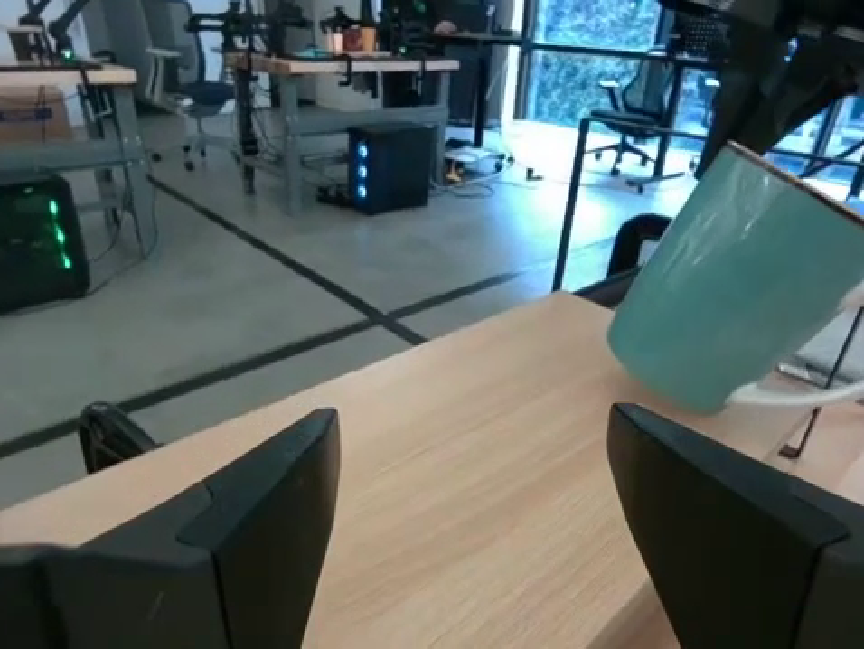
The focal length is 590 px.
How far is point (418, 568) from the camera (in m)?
0.229
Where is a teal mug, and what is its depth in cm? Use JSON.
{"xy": [770, 259], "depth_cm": 27.3}
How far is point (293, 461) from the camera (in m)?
0.081
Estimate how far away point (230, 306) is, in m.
2.337
